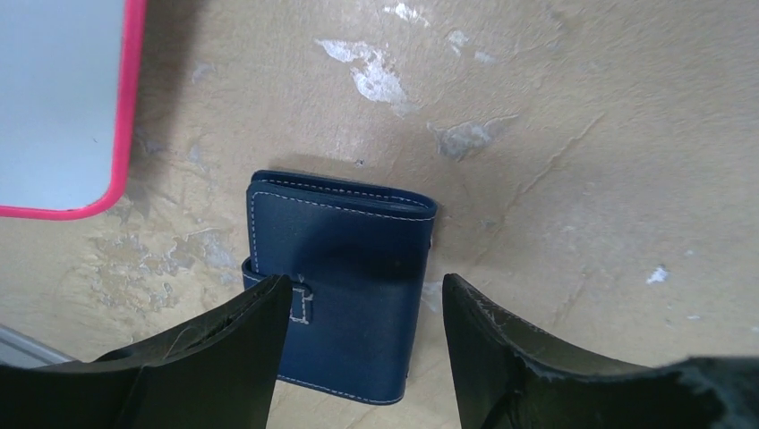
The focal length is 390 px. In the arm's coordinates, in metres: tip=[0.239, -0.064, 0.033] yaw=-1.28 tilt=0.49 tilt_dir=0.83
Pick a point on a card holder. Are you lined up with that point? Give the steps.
Card holder: at (341, 232)
Spot straight below the gripper: (367, 279)
Gap right in the picture ≈ -0.010 m
Gap up in the picture ≈ 0.020 m
Picture right, in the arm's axes = (cos(yaw), sin(yaw)) = (cos(-1.28), sin(-1.28)) = (0.287, -0.958)
Picture up, in the arm's axes = (-sin(yaw), cos(yaw)) = (0.958, 0.287)
Move = gap right × picture right + gap up × picture up = -0.010 × (0.287, -0.958) + 0.020 × (0.958, 0.287) = (0.016, 0.015) m
Target = tip + move = (0.239, -0.064) + (0.016, 0.015) = (0.255, -0.049) m
Distance to move = √(0.016² + 0.015²) = 0.022 m
Lined up (within 0.02 m)? 0.022 ≥ 0.02, so no
